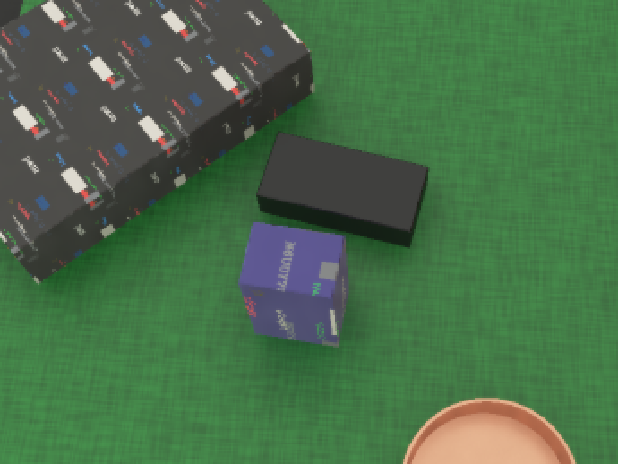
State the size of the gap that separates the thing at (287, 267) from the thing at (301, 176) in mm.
37
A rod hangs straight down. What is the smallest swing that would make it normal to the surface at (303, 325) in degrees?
90
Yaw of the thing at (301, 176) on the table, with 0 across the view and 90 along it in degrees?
16
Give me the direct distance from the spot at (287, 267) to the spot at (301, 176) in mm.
103
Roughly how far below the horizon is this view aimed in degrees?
66
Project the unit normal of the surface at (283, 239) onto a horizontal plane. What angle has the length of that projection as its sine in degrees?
0
